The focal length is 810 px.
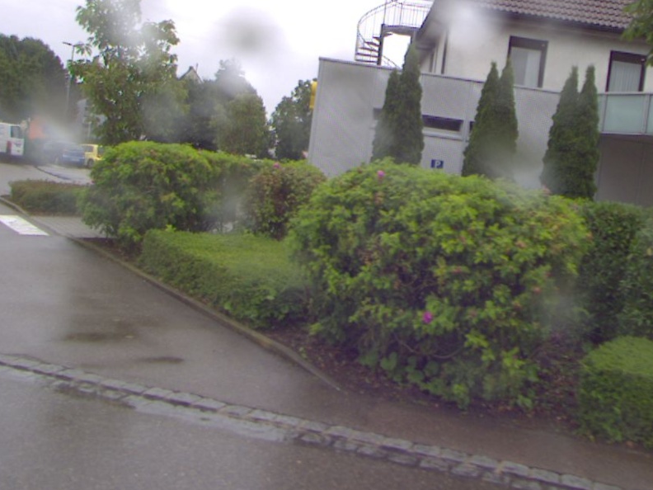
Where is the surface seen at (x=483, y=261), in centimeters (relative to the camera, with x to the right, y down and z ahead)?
(113, 11, 577)

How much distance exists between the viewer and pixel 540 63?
24865mm

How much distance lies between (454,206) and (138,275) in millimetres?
4947

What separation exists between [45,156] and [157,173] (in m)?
38.2

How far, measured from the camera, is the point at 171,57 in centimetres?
1719

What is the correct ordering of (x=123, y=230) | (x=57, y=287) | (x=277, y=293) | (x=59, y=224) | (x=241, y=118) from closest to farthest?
1. (x=277, y=293)
2. (x=57, y=287)
3. (x=123, y=230)
4. (x=59, y=224)
5. (x=241, y=118)

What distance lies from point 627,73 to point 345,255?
69.8 feet

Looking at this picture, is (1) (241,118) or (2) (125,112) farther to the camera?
(1) (241,118)

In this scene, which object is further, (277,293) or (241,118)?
(241,118)

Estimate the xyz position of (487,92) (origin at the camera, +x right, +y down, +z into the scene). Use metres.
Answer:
(3.50, -3.17, 17.29)

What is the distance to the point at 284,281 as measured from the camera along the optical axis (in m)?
7.96

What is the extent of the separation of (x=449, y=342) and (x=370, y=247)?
0.94m

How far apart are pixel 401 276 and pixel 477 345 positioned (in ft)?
2.61

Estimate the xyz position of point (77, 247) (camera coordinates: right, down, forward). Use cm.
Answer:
(-344, 1, 1159)

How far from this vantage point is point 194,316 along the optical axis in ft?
26.3

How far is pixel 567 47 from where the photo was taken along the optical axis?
24.5 meters

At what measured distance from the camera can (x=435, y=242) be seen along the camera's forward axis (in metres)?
5.97

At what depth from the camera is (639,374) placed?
5.44m

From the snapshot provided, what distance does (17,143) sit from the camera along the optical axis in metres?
41.5

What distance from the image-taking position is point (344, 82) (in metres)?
19.8

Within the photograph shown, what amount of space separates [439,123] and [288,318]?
1464 cm

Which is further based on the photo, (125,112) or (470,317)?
(125,112)

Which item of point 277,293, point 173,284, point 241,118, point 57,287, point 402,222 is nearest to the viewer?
point 402,222
